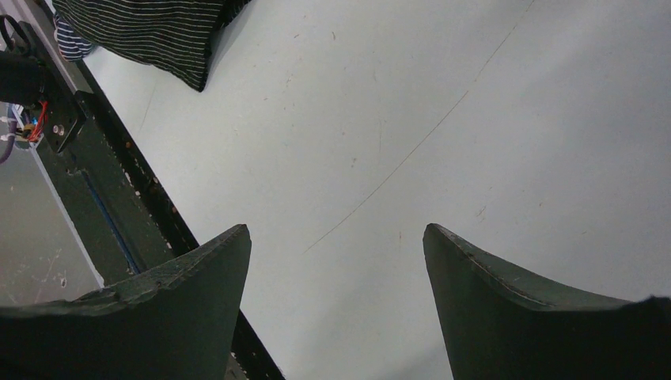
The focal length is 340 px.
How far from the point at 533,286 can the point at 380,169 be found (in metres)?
0.202

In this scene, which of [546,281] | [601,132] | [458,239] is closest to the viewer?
[546,281]

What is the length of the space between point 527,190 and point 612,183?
48 mm

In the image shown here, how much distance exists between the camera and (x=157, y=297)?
7.4 centimetres

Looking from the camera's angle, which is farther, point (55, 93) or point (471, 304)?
point (55, 93)

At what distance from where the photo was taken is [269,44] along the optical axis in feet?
1.045

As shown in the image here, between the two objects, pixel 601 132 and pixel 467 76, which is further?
pixel 467 76

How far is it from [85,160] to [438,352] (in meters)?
0.464

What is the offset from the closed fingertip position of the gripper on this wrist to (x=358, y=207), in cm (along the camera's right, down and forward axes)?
(1.7, -0.4, 13.5)

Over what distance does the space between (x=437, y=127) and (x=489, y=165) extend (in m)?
0.047

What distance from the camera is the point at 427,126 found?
26.1cm

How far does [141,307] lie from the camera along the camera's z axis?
6.7 cm

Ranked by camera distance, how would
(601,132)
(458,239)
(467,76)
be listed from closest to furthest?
1. (458,239)
2. (601,132)
3. (467,76)

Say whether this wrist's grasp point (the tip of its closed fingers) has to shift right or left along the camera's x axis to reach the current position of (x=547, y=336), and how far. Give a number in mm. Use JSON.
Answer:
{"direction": "right", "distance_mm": 39}

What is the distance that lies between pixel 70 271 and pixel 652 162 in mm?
607

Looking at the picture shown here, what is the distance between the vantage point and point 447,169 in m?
0.256

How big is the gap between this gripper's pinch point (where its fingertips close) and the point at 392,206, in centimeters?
13.1

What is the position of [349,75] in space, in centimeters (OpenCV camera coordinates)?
(0.9, -9.8, 28.6)

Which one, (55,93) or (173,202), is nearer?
(173,202)

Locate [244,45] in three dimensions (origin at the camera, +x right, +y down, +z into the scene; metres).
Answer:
(-0.092, -0.142, 0.330)

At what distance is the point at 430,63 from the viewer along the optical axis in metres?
0.259

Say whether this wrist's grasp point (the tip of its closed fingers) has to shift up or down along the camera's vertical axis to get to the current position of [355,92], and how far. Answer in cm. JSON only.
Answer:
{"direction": "up", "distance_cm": 10.0}

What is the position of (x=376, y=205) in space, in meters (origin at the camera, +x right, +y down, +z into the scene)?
(0.031, 0.011, 0.278)

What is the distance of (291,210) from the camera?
1.020 ft

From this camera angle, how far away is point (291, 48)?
0.309 metres

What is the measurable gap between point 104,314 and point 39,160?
0.565 m

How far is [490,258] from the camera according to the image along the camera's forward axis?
4.00 inches
